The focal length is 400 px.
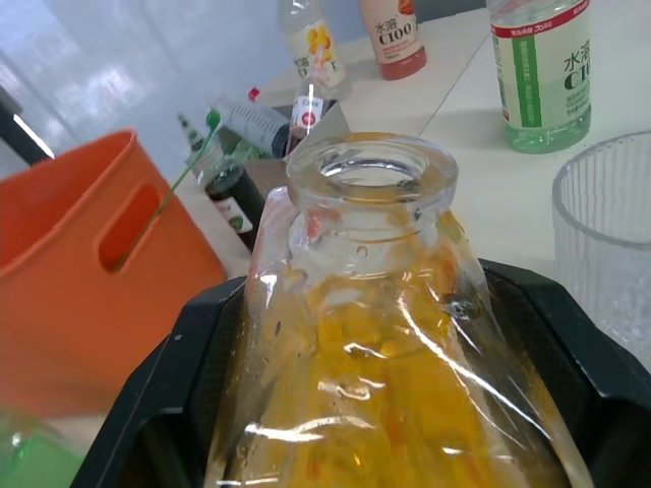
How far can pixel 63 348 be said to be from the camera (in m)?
0.227

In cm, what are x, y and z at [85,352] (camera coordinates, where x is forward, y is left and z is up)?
(23.5, 14.1, -6.5)

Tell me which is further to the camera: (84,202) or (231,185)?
(231,185)

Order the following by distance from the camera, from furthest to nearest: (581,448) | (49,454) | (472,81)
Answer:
(472,81)
(49,454)
(581,448)

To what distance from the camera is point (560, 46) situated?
0.862 feet

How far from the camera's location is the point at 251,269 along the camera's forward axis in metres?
0.089

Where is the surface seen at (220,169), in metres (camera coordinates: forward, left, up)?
(0.313, 0.082, 0.057)

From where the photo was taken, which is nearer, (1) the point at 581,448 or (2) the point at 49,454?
(1) the point at 581,448

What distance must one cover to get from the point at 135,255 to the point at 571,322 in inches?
9.96

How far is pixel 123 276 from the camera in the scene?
0.814 feet

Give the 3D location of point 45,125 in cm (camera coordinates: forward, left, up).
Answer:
(61.9, 43.8, 18.4)

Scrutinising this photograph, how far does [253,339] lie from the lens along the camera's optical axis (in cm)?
7.3

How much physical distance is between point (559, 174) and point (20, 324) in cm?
27.5

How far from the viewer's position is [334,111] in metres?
0.409

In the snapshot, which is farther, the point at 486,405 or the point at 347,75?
the point at 347,75

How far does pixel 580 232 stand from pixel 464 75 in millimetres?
375

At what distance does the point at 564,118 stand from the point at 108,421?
33.5 centimetres

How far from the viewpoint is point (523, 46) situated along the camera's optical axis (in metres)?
0.269

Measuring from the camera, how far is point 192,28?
777 mm

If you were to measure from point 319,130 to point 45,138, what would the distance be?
0.494m

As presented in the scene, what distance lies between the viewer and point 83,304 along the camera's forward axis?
22.8cm

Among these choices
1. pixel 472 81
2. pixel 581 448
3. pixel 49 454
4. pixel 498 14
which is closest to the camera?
pixel 581 448

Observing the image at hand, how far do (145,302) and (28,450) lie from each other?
9.6cm
